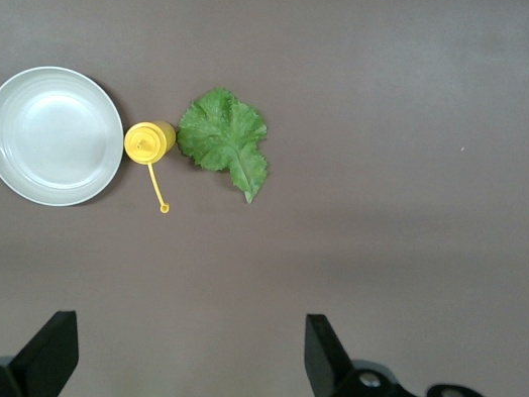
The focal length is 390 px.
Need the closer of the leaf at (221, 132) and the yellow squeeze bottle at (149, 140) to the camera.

yellow squeeze bottle

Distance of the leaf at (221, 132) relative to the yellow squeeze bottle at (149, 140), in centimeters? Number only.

16.3

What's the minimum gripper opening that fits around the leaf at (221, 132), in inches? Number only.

5.6

